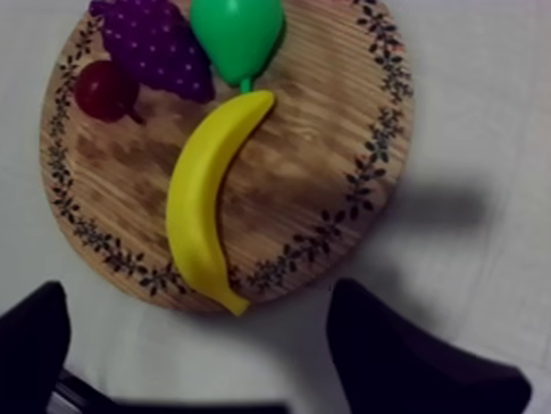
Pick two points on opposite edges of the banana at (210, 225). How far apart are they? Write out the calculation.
Actual size ≈ 12.6 cm
Endpoints: (202, 293), (227, 102)
Size in pixels = √((227 − 202)² + (293 − 102)²) = 193 px
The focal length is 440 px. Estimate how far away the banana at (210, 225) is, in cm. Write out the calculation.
Distance from the camera = focal length × actual size ÷ size in pixels = 440 × 12.6 ÷ 193 = 28.7 cm
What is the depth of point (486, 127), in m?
0.252
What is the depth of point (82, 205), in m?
0.347
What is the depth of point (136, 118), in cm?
33.6
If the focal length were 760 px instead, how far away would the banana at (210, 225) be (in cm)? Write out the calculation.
Distance from the camera = focal length × actual size ÷ size in pixels = 760 × 12.6 ÷ 193 = 49.6 cm
